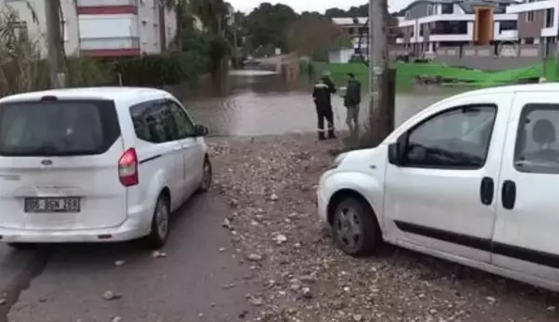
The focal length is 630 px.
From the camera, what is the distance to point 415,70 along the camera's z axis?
85.8ft

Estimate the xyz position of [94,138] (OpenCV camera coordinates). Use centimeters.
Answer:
(-170, -21, 575)

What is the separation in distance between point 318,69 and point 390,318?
4089 centimetres

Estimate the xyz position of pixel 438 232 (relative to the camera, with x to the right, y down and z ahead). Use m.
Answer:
(1.30, 0.58, 5.13)

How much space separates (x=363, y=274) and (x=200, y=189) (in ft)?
12.6

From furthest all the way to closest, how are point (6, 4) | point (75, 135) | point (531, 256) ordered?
point (6, 4), point (75, 135), point (531, 256)

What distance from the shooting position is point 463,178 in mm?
4857

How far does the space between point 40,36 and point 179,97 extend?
20.8m

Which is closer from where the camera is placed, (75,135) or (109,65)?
(75,135)

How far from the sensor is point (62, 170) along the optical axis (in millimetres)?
5699

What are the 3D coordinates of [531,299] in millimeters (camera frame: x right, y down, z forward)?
(1974, 1081, 4902)

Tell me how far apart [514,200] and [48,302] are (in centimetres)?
378

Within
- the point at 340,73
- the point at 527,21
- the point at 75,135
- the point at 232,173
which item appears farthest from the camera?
the point at 527,21

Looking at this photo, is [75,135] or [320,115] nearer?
[75,135]

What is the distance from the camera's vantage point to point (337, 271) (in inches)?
222

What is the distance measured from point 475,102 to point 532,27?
68.2 meters

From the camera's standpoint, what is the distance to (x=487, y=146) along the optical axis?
4746mm

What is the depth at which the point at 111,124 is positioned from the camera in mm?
5811

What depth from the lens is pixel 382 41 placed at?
1104 cm

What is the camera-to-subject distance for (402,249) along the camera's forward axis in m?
6.05

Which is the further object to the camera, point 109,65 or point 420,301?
point 109,65

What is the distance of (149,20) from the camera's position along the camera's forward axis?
4536 centimetres

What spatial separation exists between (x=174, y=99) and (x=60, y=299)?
3.48 meters
